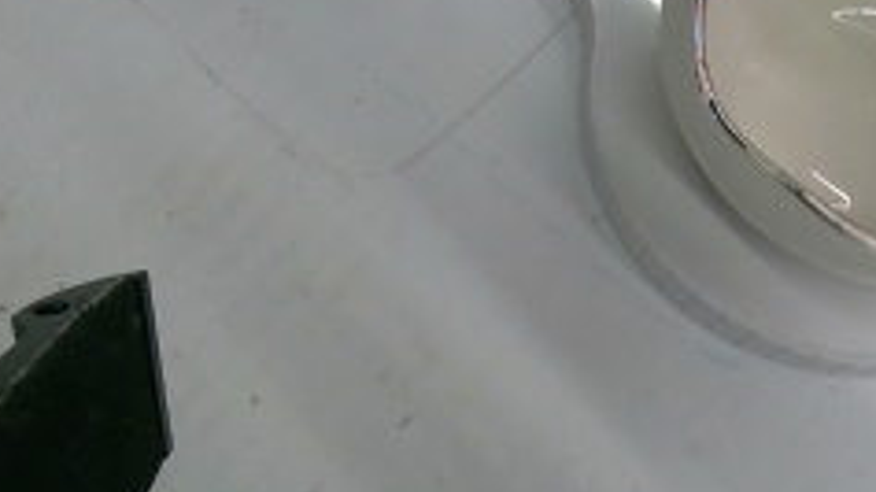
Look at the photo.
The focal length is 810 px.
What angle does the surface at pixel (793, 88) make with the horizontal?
8 deg.
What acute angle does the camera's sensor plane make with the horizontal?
19 deg.
